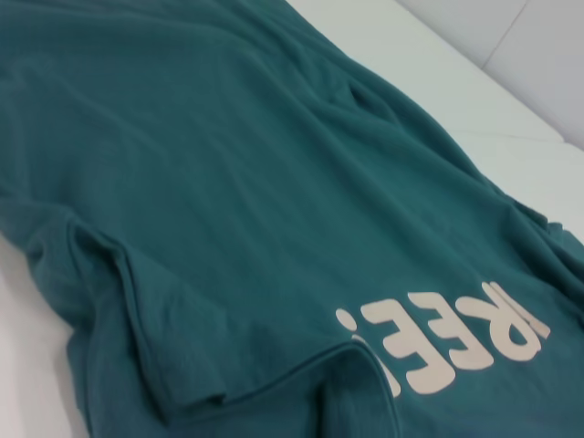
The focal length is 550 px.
**At what distance from the camera does point x=26, y=318 appear?
a) 121 millimeters b) 204 millimeters**
b) 204 millimeters

**At what distance from the camera does point x=378, y=364 appear?
a) 237 millimeters b) 157 millimeters**
a) 237 millimeters

**At what distance from the camera does point x=491, y=273 appear?
a) 1142 millimeters b) 378 millimeters c) 790 millimeters d) 546 millimeters**
b) 378 millimeters

